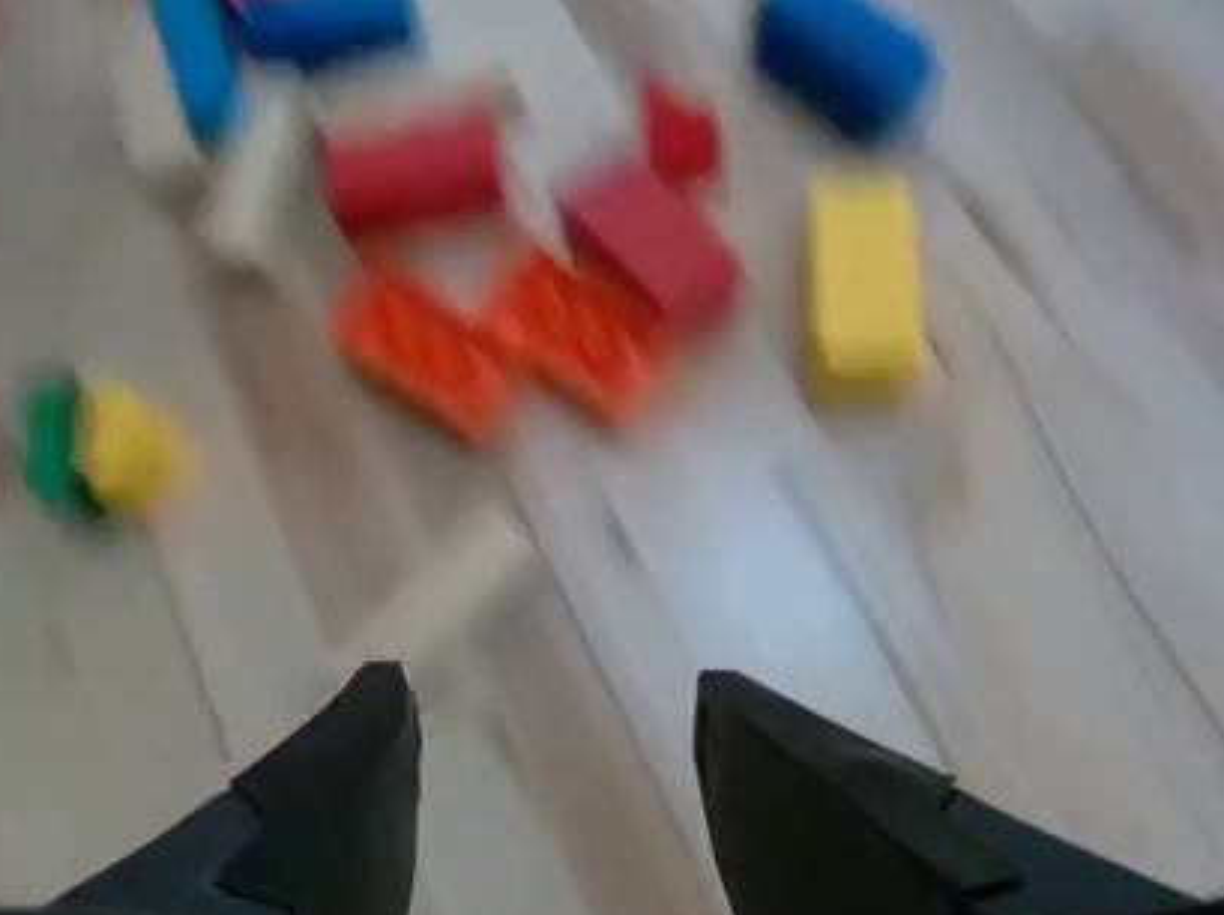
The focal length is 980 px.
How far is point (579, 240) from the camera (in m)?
0.33
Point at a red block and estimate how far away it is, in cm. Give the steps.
Pixel: (641, 234)
Edges: (576, 182), (728, 304)
Apparent span = √((728 - 576)² + (304 - 182)²) = 195 px
Actual span ≈ 6.4 cm
Depth = focal length · actual span / apparent span = 980 · 6.4 / 195 = 32.2 cm
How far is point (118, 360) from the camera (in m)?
0.37
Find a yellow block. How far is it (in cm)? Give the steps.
Pixel: (866, 276)
Edges: (864, 171), (864, 396)
Apparent span = 396 - 171 = 225 px
Actual span ≈ 6.9 cm
Depth = focal length · actual span / apparent span = 980 · 6.9 / 225 = 30.1 cm
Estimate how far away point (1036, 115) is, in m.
0.33
